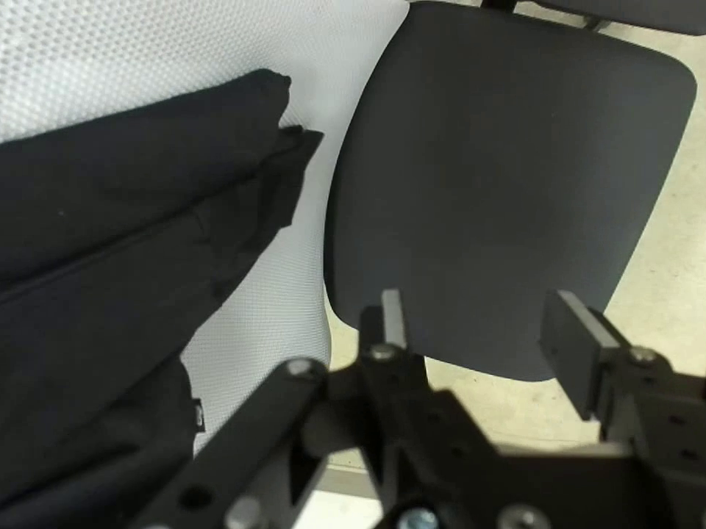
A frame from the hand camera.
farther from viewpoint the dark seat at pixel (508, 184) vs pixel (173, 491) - the dark seat at pixel (508, 184)
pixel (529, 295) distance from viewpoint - 79.9cm
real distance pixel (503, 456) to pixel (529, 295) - 74.7cm
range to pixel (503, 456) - 9.1cm
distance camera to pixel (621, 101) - 67.5cm
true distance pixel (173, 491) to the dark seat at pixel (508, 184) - 71.5cm
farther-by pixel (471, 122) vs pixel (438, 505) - 63.6cm
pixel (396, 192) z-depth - 77.3cm
